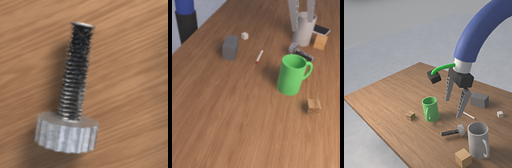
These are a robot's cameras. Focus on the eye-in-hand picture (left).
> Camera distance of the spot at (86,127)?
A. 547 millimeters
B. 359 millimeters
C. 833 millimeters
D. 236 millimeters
D. 236 millimeters
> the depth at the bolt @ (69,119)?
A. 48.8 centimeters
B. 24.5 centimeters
B. 24.5 centimeters
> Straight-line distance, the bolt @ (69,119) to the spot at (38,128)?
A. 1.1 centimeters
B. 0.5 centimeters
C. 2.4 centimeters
C. 2.4 centimeters
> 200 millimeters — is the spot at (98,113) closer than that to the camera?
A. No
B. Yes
A. No
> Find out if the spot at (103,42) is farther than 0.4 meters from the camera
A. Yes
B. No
B. No
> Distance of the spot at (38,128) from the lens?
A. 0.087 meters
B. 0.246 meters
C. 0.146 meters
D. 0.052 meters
B. 0.246 meters
